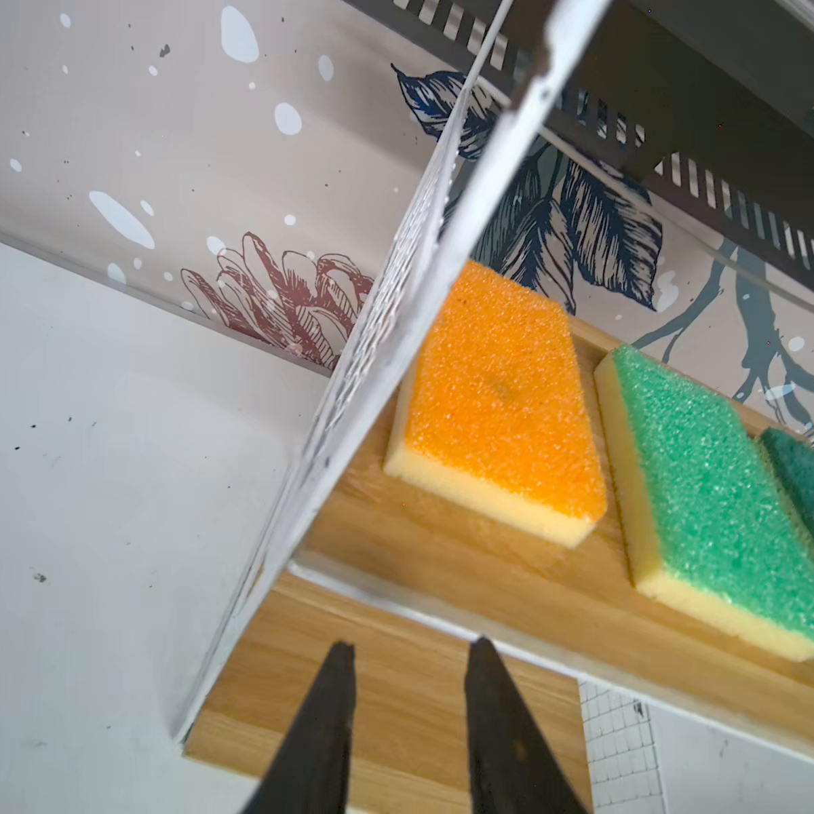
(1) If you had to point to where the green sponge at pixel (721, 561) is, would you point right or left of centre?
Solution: right
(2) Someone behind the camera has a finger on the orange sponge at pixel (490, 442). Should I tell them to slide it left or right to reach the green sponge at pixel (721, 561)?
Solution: right
